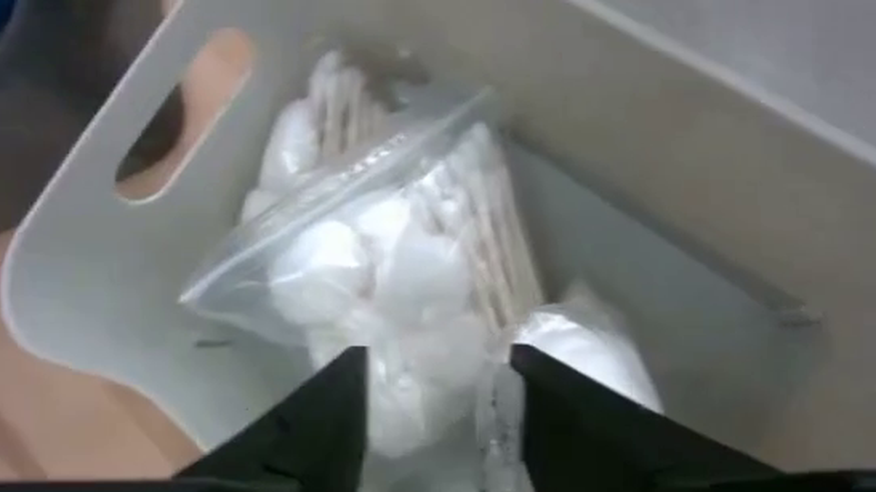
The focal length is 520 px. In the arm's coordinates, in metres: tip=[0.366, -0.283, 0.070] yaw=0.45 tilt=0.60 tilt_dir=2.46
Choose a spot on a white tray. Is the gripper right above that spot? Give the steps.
White tray: pixel (68, 258)
Spot straight below the gripper: (468, 374)
Gap right in the picture ~ -0.104 m
Gap up in the picture ~ 0.030 m
Picture right, in the arm's axes = (cos(yaw), sin(yaw)) = (cos(0.45), sin(0.45)) = (0.900, 0.435)
Picture up, in the arm's axes = (-sin(yaw), cos(yaw)) = (-0.435, 0.900)
Move = gap right * picture right + gap up * picture up = -0.104 * (0.900, 0.435) + 0.030 * (-0.435, 0.900) = (-0.107, -0.018) m
Goal = tip + move = (0.366, -0.283) + (-0.107, -0.018) = (0.259, -0.301) m
Length of the move = sqrt((-0.107)**2 + (-0.018)**2) = 0.109 m
Lined up (within 0.02 m)? 0.109 >= 0.02, so no
